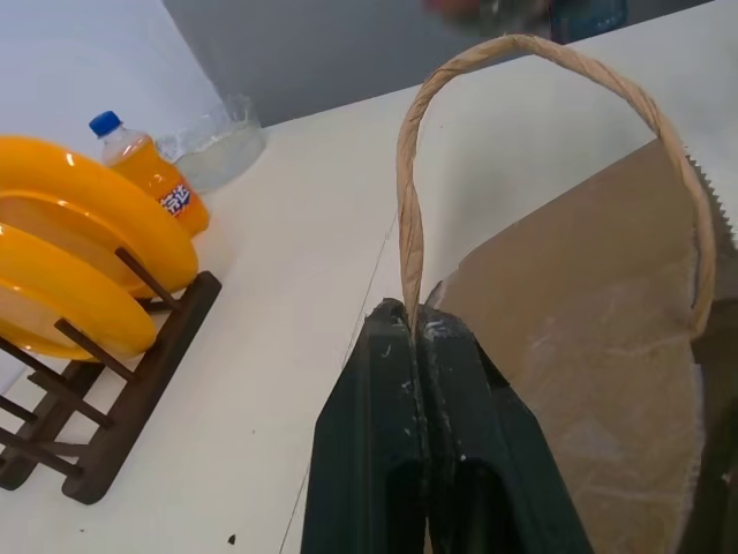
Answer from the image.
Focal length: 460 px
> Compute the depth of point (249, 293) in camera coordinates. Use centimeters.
42.3cm
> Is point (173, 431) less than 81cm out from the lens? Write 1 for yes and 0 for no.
1
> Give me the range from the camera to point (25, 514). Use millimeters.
334mm
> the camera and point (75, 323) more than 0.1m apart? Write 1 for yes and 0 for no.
1
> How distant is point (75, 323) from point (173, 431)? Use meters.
0.104m
